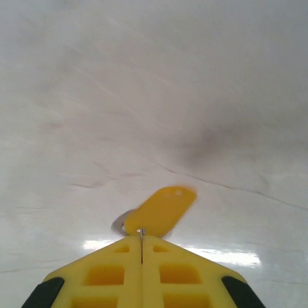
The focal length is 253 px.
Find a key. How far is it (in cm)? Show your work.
Location: (161, 208)
Endpoints: (150, 197), (172, 227)
Apparent span = sqrt((172 - 150)**2 + (227 - 197)**2) = 37 px
Actual span ~ 2.4 cm
Depth = focal length * actual span / apparent span = 253 * 2.4 / 37 = 16.4 cm
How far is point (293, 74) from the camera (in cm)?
12.9
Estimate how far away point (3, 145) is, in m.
0.197
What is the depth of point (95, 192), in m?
0.176
